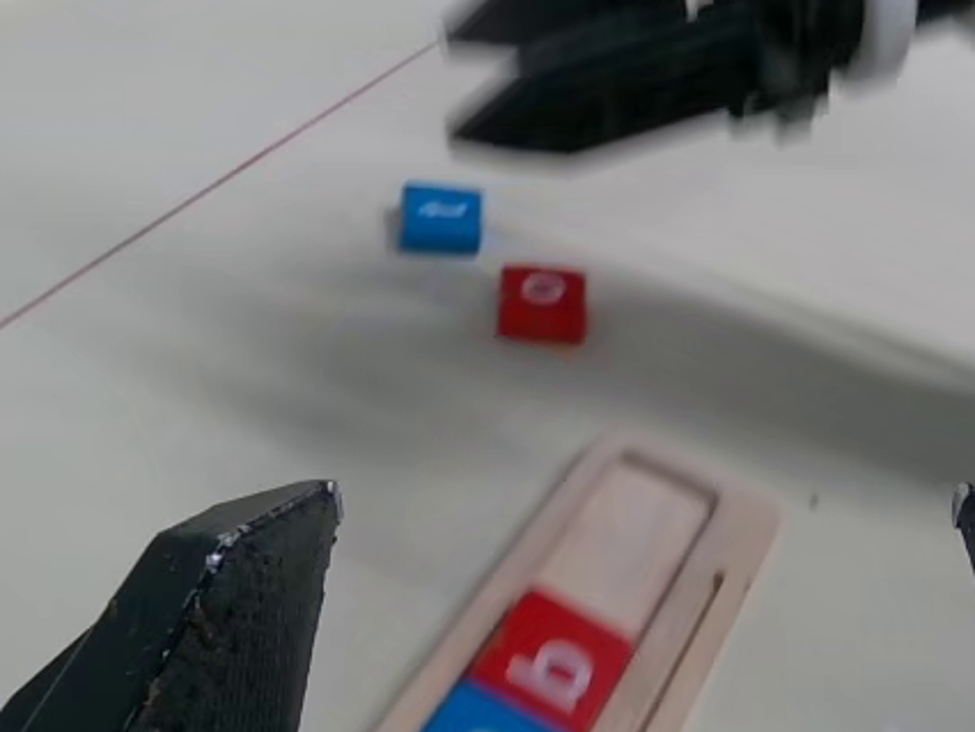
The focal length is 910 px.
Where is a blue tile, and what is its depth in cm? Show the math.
Pixel: (439, 219)
Endpoints: (403, 216), (480, 222)
Apparent span = √((480 − 403)² + (222 − 216)²) = 77 px
Physical span ≈ 2.8 cm
Depth = focal length × physical span / apparent span = 910 × 2.8 / 77 = 33.1 cm
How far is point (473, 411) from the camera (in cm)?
28.2
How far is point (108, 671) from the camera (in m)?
0.063
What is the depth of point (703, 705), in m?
0.223
